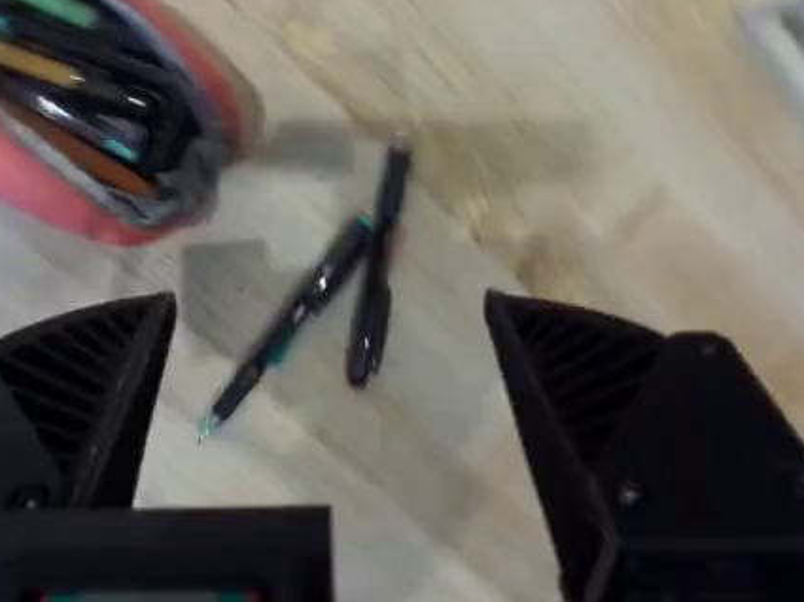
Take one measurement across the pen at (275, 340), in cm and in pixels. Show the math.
Real size ≈ 14.7 cm
Opposite edges: (199, 437), (369, 222)
Size in the image = √((369 - 199)² + (437 - 222)²) = 274 px
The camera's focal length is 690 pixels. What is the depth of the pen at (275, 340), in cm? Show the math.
Distance = focal length · real size / size in the image = 690 · 14.7 / 274 = 37.0 cm
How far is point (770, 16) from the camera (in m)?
0.339
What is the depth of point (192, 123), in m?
0.305
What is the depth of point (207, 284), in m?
0.358
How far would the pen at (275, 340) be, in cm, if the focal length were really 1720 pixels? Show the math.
Distance = focal length · real size / size in the image = 1720 · 14.7 / 274 = 92.3 cm
